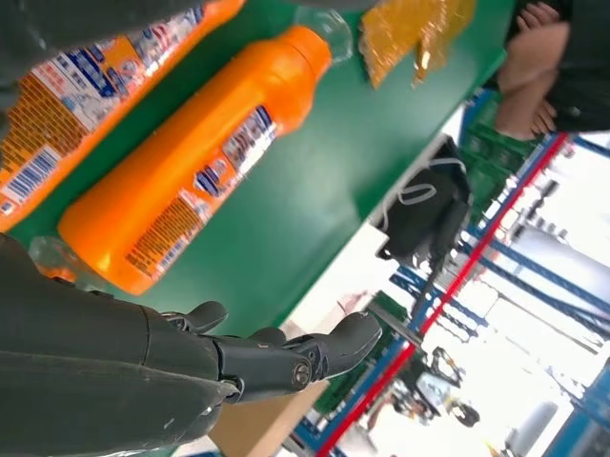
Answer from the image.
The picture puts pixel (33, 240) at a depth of 28cm.
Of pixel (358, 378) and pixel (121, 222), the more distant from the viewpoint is pixel (358, 378).
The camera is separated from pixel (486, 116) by 249cm.
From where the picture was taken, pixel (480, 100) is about 253cm away.
